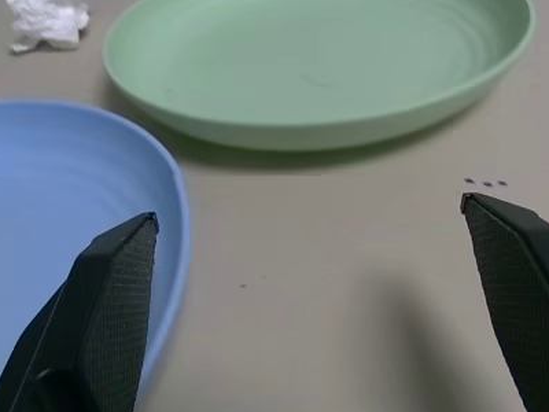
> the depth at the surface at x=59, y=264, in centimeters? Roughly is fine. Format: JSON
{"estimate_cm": 16}
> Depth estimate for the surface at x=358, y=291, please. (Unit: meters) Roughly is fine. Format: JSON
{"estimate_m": 0.14}
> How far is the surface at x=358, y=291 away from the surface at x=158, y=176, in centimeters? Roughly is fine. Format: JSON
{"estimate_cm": 8}
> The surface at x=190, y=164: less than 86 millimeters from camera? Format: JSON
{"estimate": false}
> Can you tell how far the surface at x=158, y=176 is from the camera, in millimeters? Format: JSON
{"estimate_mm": 180}
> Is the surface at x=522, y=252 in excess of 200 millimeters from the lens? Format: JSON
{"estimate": false}
